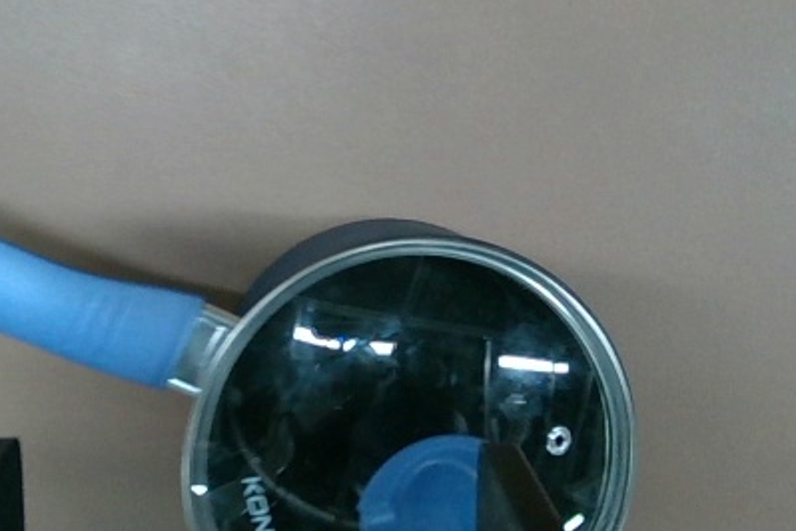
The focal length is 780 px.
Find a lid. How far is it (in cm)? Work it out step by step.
Pixel: (399, 344)
Endpoints: (190, 435), (631, 435)
Size in pixels = 631 - 190 = 441 px
Real size ≈ 16.7 cm
Depth = focal length * real size / size in pixels = 780 * 16.7 / 441 = 29.5 cm
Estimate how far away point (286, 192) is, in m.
0.36
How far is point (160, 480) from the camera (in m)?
0.37
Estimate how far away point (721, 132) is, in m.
0.37
